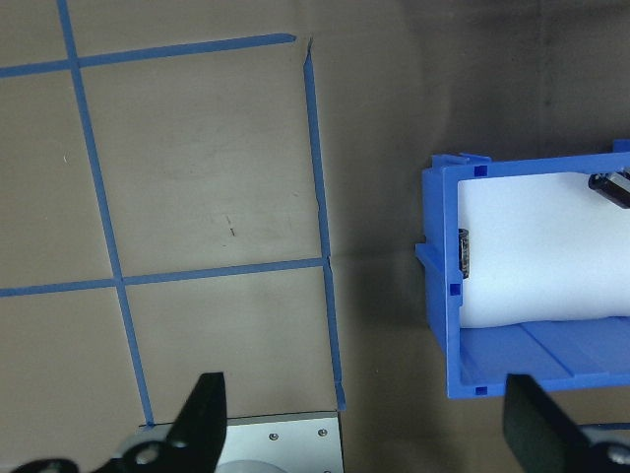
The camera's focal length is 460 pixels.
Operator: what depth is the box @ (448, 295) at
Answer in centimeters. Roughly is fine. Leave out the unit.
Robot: 38
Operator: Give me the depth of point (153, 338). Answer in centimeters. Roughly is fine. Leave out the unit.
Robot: 54
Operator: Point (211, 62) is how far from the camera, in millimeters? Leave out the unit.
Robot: 468
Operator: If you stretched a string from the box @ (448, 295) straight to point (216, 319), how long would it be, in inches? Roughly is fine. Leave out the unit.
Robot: 11
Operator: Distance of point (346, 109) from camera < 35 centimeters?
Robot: No
